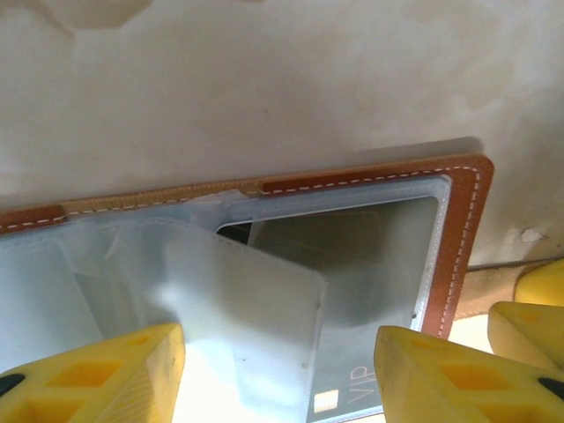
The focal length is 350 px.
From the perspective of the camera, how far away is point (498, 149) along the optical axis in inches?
3.50

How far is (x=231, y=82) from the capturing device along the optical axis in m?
0.069

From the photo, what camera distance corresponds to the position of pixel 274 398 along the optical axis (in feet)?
0.357

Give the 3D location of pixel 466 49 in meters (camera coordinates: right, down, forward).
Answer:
(0.041, -0.036, 0.074)

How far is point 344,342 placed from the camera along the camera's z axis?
0.102 meters

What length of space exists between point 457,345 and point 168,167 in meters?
0.075

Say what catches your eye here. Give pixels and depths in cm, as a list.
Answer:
- grey card [352, 398]: 11.8 cm
- pale translucent card [256, 308]: 9.1 cm
- open card holder [460, 238]: 9.6 cm

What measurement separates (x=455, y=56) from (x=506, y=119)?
0.023m

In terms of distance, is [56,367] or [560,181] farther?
[560,181]

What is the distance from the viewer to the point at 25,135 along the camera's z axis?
0.067 meters

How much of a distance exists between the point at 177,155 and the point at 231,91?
0.018m

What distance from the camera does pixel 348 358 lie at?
10.6 centimetres

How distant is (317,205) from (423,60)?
3.9cm

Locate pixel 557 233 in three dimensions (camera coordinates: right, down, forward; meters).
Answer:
(0.090, 0.006, 0.109)

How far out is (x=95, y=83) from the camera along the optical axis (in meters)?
0.065

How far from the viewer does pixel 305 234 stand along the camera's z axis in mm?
85
